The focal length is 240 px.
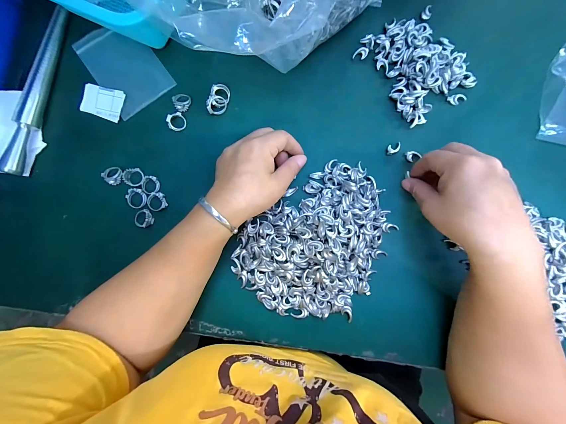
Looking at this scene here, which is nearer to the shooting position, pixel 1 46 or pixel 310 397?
pixel 310 397

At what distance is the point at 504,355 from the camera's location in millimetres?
203

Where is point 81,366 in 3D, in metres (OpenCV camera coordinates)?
(-0.145, 0.112, 0.173)

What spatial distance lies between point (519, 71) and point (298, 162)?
0.306m

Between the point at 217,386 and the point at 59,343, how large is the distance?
0.404 feet

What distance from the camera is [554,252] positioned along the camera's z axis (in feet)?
0.801

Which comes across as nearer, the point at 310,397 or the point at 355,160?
the point at 310,397

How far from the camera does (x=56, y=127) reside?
1.011 ft

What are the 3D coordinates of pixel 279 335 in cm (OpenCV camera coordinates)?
(-0.4, 14.2, 27.6)

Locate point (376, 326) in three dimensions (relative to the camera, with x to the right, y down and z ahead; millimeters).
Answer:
(108, 132, 277)

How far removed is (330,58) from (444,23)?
148mm

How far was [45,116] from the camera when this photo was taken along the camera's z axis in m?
0.302

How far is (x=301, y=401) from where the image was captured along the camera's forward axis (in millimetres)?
192

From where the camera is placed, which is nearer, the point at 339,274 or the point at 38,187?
the point at 339,274

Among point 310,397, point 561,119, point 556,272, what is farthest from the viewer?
point 561,119

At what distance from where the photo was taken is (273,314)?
27.6 cm

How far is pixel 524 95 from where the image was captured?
29.8 cm

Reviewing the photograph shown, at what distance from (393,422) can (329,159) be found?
25.6 centimetres

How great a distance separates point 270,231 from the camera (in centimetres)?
27.8

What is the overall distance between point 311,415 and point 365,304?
131 millimetres

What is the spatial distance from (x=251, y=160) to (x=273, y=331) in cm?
19.4

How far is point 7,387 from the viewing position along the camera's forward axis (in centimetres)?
14.1

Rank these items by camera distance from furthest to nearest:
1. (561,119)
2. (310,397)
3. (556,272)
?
(561,119) > (556,272) > (310,397)
